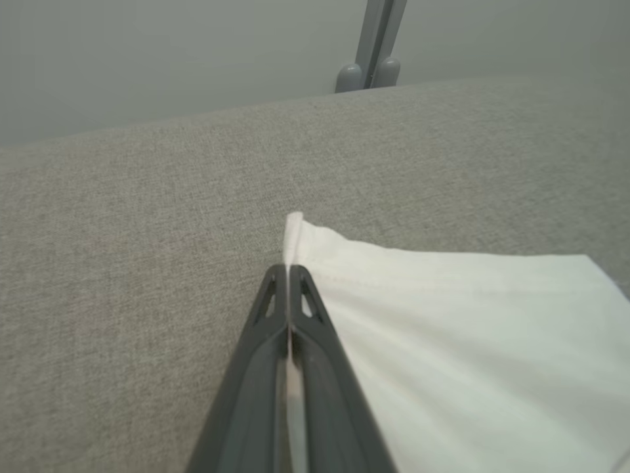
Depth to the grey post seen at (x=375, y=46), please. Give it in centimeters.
51.4 cm.

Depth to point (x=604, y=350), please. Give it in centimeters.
11.8 cm.

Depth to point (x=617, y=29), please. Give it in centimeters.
65.4 cm.

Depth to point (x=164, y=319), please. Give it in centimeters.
10.9 cm.

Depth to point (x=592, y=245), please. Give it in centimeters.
15.2 cm.

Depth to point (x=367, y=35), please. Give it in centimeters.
49.2 cm.

